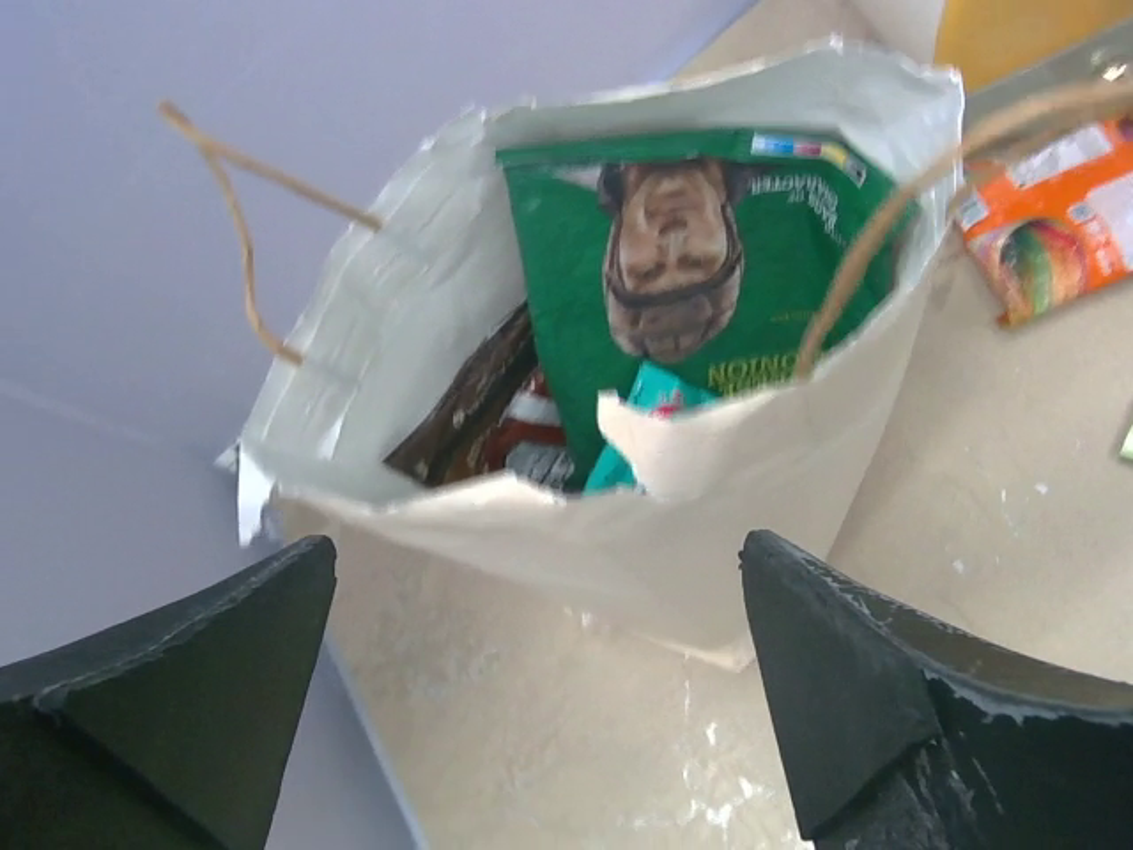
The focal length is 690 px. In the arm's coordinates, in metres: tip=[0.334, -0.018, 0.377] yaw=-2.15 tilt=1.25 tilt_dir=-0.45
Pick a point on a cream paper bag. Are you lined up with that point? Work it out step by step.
Cream paper bag: pixel (762, 512)
Going straight down, the gripper lands at: (754, 660)
Gap right in the image ≈ 0.034 m
Gap up in the image ≈ 0.044 m
Image right, in the arm's axes = (cos(yaw), sin(yaw)) = (cos(-2.15), sin(-2.15)) = (-0.547, -0.837)
Image up, in the arm's axes = (-sin(yaw), cos(yaw)) = (0.837, -0.547)
Move = gap right × image right + gap up × image up = 0.034 × (-0.547, -0.837) + 0.044 × (0.837, -0.547) = (0.018, -0.053) m
Goal = tip + move = (0.334, -0.018) + (0.018, -0.053) = (0.352, -0.071) m
Length of the move = √(0.018² + (-0.053)²) = 0.056 m
Lined up (within 0.02 m)? 0.056 ≥ 0.02, so no
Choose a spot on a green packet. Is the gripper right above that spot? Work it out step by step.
Green packet: pixel (710, 266)
Going straight down, the gripper lands at: (754, 660)
Gap right in the image ≈ 0.020 m (measured parallel to the ground, though from here the point appears left of the landing spot)
Gap up in the image ≈ 0.181 m
Image right, in the arm's axes = (cos(yaw), sin(yaw)) = (cos(-2.15), sin(-2.15)) = (-0.547, -0.837)
Image up, in the arm's axes = (-sin(yaw), cos(yaw)) = (0.837, -0.547)
Move = gap right × image right + gap up × image up = 0.020 × (-0.547, -0.837) + 0.181 × (0.837, -0.547) = (0.141, -0.116) m
Goal = tip + move = (0.334, -0.018) + (0.141, -0.116) = (0.475, -0.134) m
Length of the move = √(0.141² + (-0.116)²) = 0.183 m
Lined up (within 0.02 m)? 0.183 ≥ 0.02, so no
